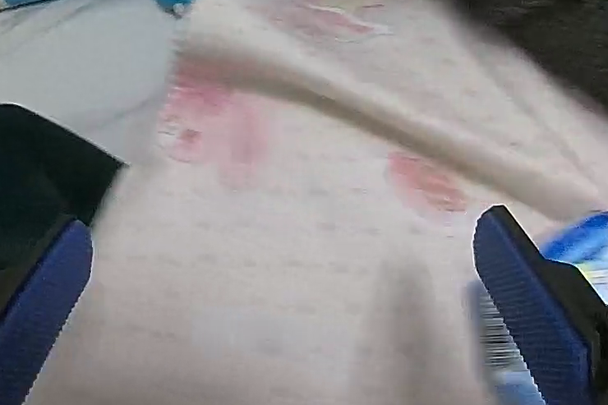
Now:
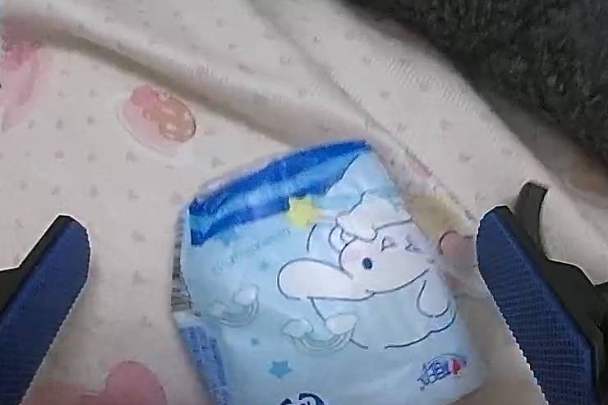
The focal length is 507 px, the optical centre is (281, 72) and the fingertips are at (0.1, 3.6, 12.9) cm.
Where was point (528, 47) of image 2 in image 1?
out of view
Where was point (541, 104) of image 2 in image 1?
out of view
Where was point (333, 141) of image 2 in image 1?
[591, 215]
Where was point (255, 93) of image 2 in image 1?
[523, 169]
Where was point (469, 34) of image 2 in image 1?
out of view
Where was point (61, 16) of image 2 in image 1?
[292, 67]
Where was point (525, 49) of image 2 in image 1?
out of view
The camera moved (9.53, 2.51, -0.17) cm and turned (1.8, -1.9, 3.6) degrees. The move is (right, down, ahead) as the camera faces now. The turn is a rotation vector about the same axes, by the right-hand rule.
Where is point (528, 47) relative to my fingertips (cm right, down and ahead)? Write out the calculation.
Same point in image 1: out of view, so can't triangulate
Depth ≈ 14.0 cm
Right of the camera ≈ 7.5 cm
Down from the camera ≈ -0.8 cm
From the fingertips = (right, down, depth) - fingertips = (7.5, -0.8, 14.0) - (0.1, 3.6, 12.9) = (7.4, -4.4, 1.1) cm
Between the fingers? no
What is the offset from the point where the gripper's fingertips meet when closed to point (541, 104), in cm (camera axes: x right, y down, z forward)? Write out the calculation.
Same point in image 1: out of view, so can't triangulate
Depth ≈ 14.3 cm
Right of the camera ≈ 8.1 cm
Down from the camera ≈ 1.0 cm
From the fingertips = (right, down, depth) - fingertips = (8.1, 1.0, 14.3) - (0.1, 3.6, 12.9) = (8.0, -2.6, 1.4) cm
Between the fingers? no
